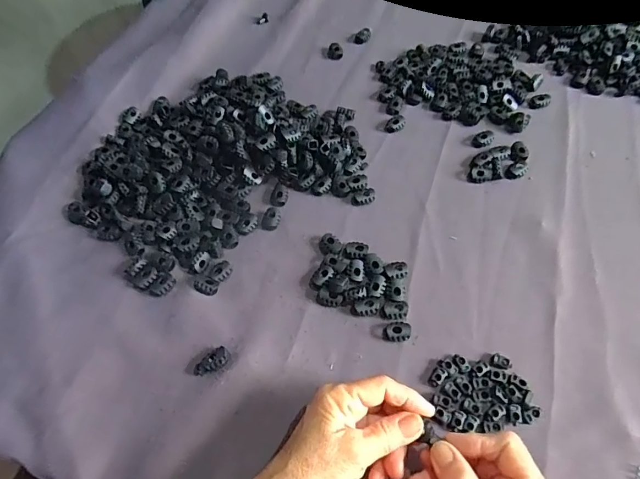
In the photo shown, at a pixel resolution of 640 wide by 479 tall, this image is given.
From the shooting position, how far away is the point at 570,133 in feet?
1.591

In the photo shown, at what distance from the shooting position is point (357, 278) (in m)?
0.391

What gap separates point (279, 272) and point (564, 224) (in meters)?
0.283

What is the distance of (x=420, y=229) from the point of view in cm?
42.4

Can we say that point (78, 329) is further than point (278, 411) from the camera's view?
Yes

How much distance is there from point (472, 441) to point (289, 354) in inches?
5.96

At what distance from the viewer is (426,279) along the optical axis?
395mm

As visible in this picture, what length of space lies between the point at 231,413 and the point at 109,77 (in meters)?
0.418

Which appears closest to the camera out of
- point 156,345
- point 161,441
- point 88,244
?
point 161,441

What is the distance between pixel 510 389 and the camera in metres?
0.344

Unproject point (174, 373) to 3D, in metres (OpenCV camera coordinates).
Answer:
(-0.118, 0.109, 0.351)

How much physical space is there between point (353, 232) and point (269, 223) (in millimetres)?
83

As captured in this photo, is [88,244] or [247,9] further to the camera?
[247,9]

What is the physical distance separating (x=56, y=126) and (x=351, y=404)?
42.9 cm

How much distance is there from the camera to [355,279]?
0.390 meters

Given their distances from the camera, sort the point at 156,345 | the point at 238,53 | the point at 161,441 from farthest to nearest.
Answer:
the point at 238,53 → the point at 156,345 → the point at 161,441

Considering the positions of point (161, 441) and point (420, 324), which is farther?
point (420, 324)

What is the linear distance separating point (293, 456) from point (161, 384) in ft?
0.445

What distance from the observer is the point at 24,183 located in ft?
1.444

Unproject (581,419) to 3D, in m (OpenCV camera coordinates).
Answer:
(0.205, 0.141, 0.338)

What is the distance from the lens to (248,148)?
0.438 metres

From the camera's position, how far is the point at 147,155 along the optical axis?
17.22 inches

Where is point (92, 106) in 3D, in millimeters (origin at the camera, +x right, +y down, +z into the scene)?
(-260, -152, 492)
